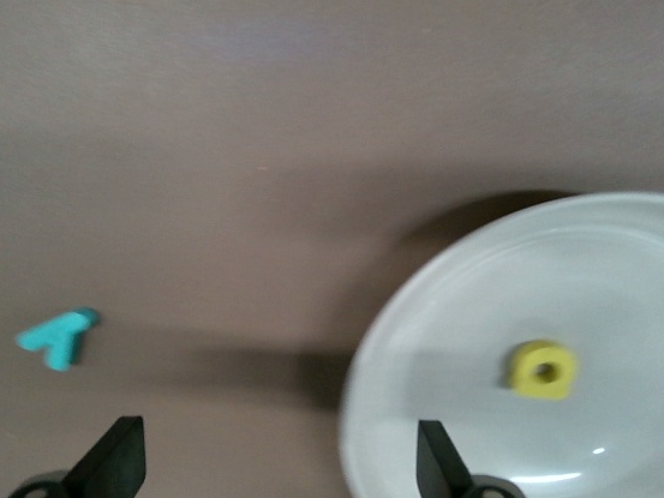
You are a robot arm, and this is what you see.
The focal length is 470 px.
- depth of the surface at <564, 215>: 17.8 centimetres
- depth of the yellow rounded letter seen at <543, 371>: 20.9 centimetres
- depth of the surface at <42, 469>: 23.1 centimetres
